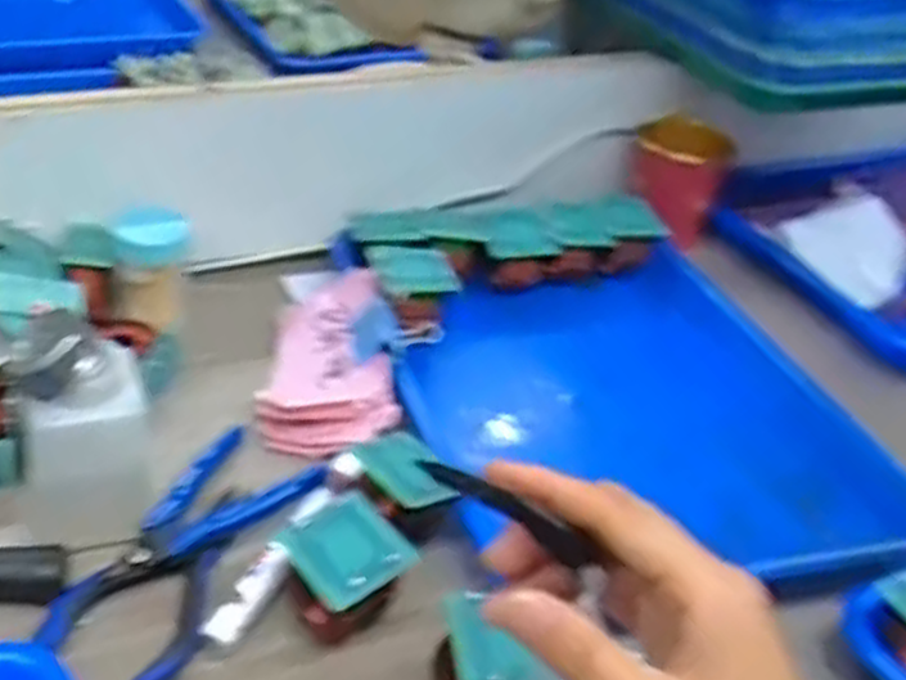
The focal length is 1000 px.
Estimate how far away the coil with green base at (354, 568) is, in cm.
44.0
